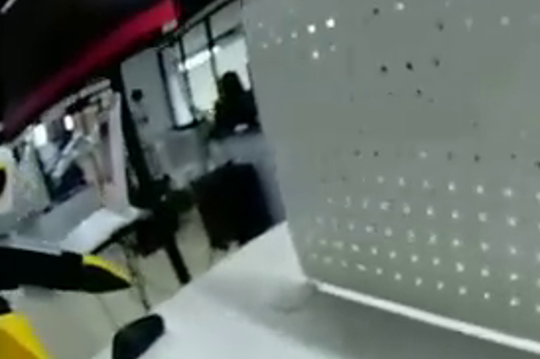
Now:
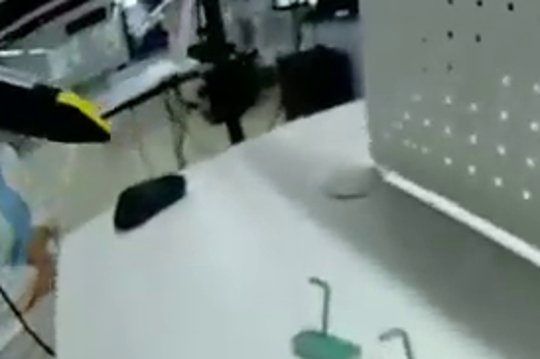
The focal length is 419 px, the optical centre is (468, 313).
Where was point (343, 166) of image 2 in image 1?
[284, 285]
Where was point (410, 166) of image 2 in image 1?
[337, 277]
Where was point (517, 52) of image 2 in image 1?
[387, 186]
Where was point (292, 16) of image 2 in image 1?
[196, 135]
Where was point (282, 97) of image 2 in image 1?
[203, 219]
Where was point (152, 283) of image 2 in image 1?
out of view
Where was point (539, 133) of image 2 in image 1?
[414, 237]
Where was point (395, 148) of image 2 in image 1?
[320, 265]
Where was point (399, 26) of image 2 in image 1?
[304, 176]
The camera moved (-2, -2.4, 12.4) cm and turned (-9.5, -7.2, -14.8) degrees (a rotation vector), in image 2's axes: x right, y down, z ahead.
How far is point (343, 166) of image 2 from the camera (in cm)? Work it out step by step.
In image 1: (284, 285)
Lens distortion: too large to triangulate
Depth ≈ 41.7 cm
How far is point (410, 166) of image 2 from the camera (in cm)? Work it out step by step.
In image 1: (337, 277)
Lens distortion: too large to triangulate
Depth ≈ 35.5 cm
